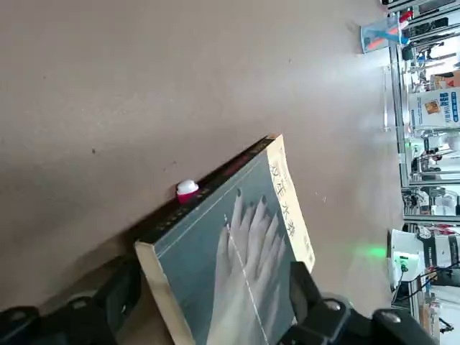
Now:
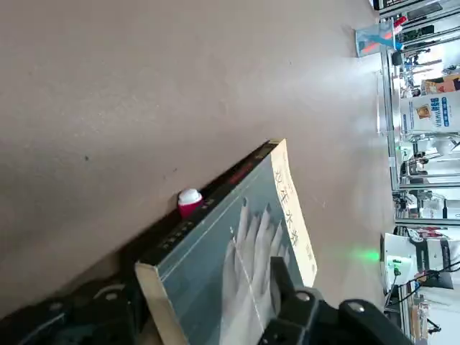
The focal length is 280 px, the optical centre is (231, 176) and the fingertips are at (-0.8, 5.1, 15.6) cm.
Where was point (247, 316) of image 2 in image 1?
[241, 296]
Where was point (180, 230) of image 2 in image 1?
[176, 215]
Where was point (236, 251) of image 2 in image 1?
[229, 237]
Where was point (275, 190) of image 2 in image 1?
[271, 182]
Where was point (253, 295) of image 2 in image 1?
[247, 278]
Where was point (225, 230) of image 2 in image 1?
[219, 217]
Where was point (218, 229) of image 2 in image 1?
[212, 216]
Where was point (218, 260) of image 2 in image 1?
[212, 244]
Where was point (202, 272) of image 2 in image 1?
[196, 253]
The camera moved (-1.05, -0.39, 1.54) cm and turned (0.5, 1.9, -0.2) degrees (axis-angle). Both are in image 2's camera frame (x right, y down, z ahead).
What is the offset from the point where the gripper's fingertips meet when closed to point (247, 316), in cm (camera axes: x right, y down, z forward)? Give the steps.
In image 1: (241, 296)
Lens distortion: small
Without the rotation = (241, 296) rotated by (-0.5, -1.9, 0.2) degrees = (231, 299)
Parallax in y = 299 - 316 = -17 px
Pixels from centre = 299 - 176 = 123 px
Depth = (focal length * move down - pixels from centre * move ahead) / parallax = (280 * (-0.39) - 123 * 1.54) / (-17) = (-109.2 - 189.42) / (-17) = -298.62 / (-17) = 17.6 cm
Right of the camera = (x - centre x) * depth / focal length = (247 - 231) * 17.6 / 280 = 1.0 cm
Down from the camera = (y - centre y) * depth / focal length = (316 - 176) * 17.6 / 280 = 8.8 cm
Offset = (right, down, depth) - fingertips = (1.0, 8.8, 17.6) - (-0.8, 5.1, 15.6) = (1.8, 3.7, 2.0) cm
Between the fingers? no
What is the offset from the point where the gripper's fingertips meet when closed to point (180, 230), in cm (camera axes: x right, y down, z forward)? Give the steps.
In image 1: (176, 215)
Lens distortion: small
Without the rotation = (176, 215) rotated by (-0.5, -1.9, 0.2) degrees = (166, 218)
Parallax in x = 166 - 180 = -14 px
Pixels from centre = 166 - 231 = -65 px
Depth = (focal length * move right - pixels from centre * move ahead) / parallax = (280 * (-1.05) - (-65) * 1.54) / (-14) = (-294 - (-100.1)) / (-14) = -193.9 / (-14) = 13.8 cm
Right of the camera = (x - centre x) * depth / focal length = (180 - 231) * 13.8 / 280 = -2.5 cm
Down from the camera = (y - centre y) * depth / focal length = (230 - 176) * 13.8 / 280 = 2.7 cm
Offset = (right, down, depth) - fingertips = (-2.5, 2.7, 13.8) - (-0.8, 5.1, 15.6) = (-1.7, -2.4, -1.8) cm
Between the fingers? no
